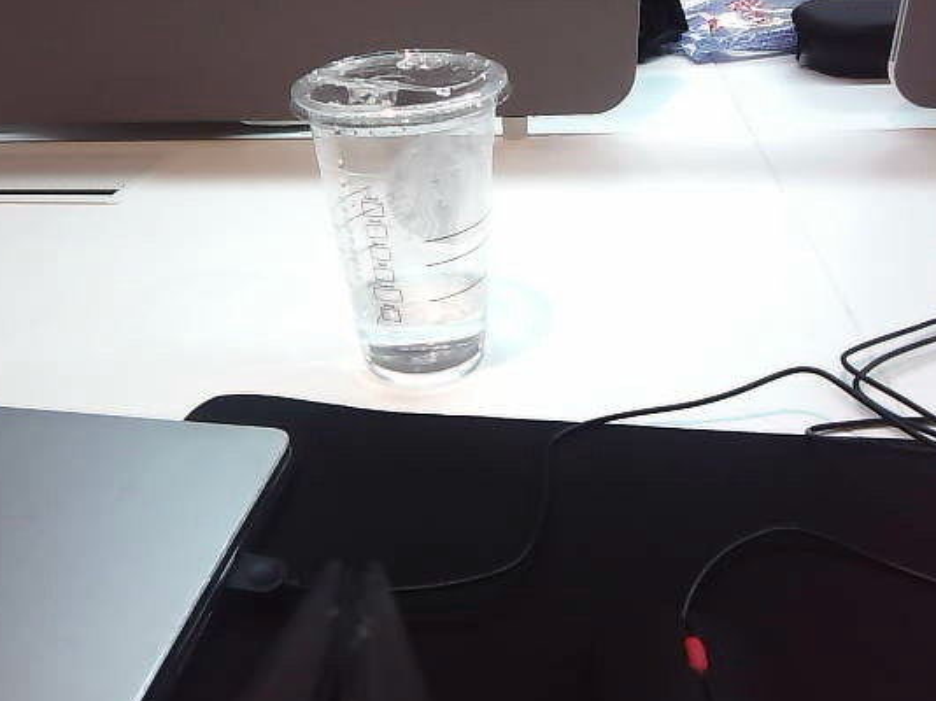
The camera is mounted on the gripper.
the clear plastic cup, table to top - 5.8 inches.
